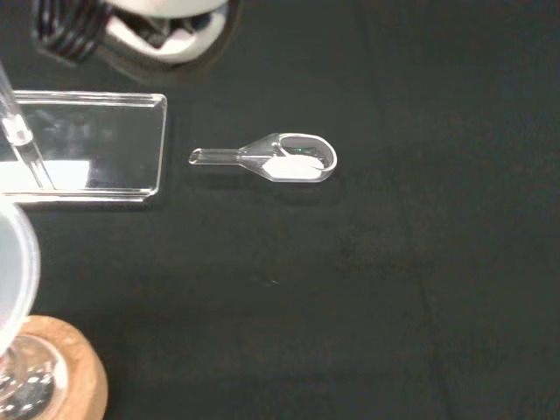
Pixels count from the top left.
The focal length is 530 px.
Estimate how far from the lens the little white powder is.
394 mm or so.
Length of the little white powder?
46 mm.
